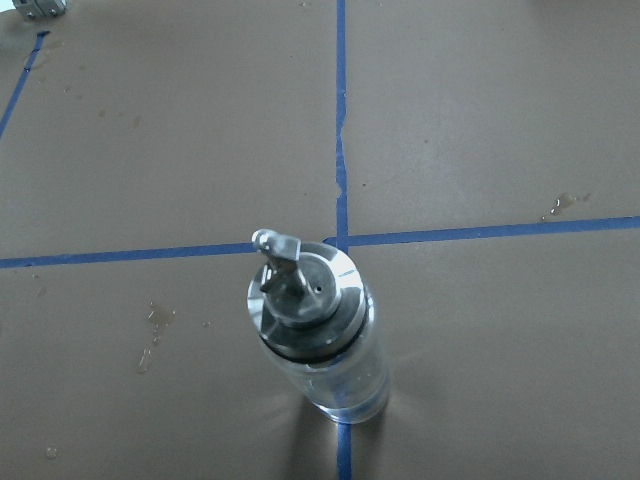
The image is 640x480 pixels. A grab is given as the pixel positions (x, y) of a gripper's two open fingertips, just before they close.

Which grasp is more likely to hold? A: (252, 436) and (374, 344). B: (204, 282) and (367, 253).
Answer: B

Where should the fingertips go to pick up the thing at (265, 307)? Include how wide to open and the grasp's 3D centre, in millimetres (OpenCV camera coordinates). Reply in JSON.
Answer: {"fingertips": [[226, 334], [365, 243]], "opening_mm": 66, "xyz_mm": [-9, 20, 184]}

